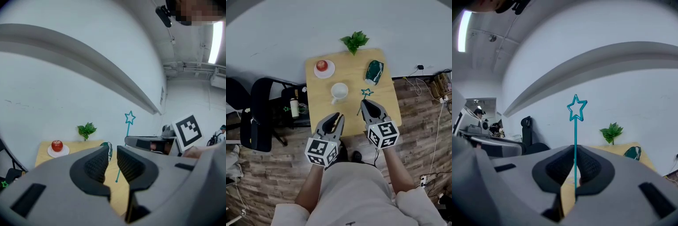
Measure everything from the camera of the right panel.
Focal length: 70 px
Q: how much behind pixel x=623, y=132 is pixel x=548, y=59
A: Around 15.1 centimetres deeper.
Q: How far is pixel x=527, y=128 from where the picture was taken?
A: Looks like 94.8 centimetres.
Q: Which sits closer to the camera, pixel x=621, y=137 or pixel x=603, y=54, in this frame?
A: Pixel x=603, y=54 is closest.
